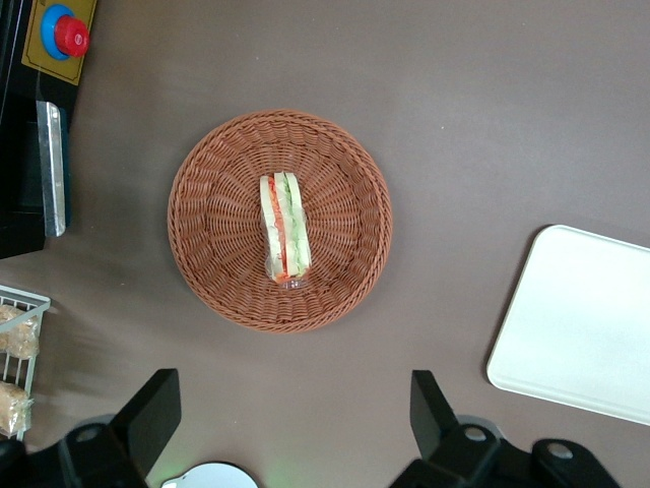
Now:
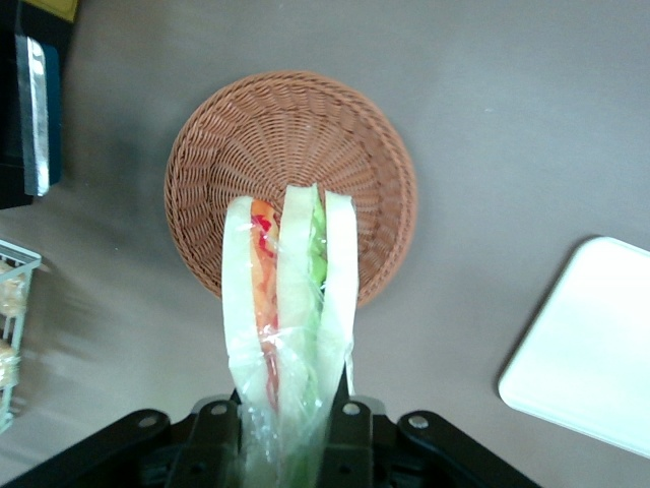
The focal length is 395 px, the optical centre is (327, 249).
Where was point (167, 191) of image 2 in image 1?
[170, 223]
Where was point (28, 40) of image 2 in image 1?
[47, 103]
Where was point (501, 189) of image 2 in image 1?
[462, 193]
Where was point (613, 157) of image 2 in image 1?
[551, 156]
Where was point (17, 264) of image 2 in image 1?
[29, 308]
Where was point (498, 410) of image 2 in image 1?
[489, 395]
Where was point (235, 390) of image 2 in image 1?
on the gripper
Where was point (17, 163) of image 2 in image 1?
[32, 211]
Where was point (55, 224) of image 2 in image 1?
[63, 267]
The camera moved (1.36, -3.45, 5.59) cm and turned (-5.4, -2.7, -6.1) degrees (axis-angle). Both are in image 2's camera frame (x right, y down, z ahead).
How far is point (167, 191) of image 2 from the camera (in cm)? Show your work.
Match in image 1: (170, 223)
Lens distortion: small
Without the rotation = (170, 223) rotated by (5.4, 2.7, 6.1) degrees = (195, 171)
Shift in x = 195 - 167 = 28 px
Pixels from centre = 195 - 327 = -132 px
Depth = (focal length * move right - pixels from centre * move ahead) / shift = (395 * 1.36 - (-132) * 5.59) / 28 = (537.2 - (-737.88)) / 28 = 1275.08 / 28 = 45.5 cm
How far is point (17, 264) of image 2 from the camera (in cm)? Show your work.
Match in image 1: (29, 308)
Lens distortion: small
Without the rotation = (29, 308) rotated by (5.4, 2.7, 6.1) degrees = (56, 239)
Shift in x = 56 - 17 = 39 px
Pixels from centre = 56 - 327 = -271 px
Depth = (focal length * move right - pixels from centre * move ahead) / shift = (395 * 1.36 - (-271) * 5.59) / 39 = (537.2 - (-1514.89)) / 39 = 2052.09 / 39 = 52.6 cm
